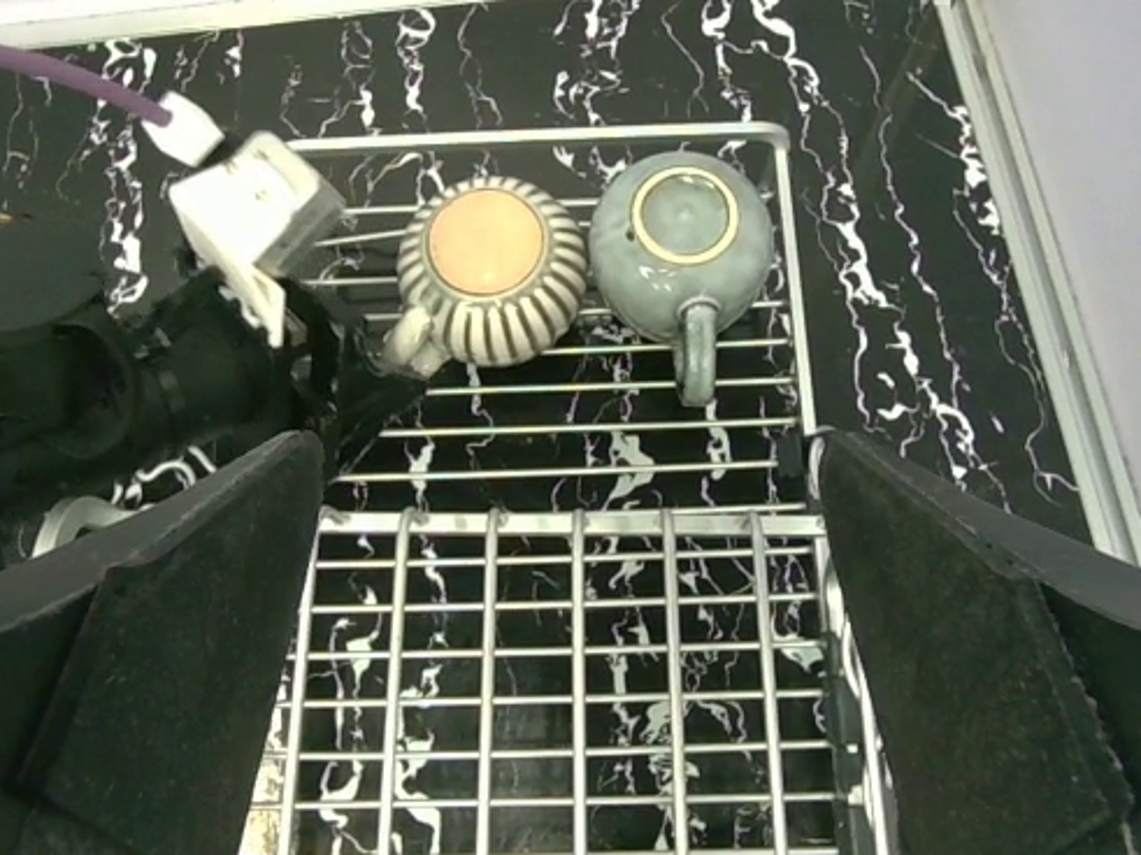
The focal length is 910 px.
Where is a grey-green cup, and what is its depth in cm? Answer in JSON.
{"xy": [682, 245], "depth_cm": 44.7}
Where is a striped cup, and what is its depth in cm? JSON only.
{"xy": [489, 268], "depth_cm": 45.5}
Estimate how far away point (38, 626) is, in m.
0.073
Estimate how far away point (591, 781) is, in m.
0.482
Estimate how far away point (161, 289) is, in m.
0.595
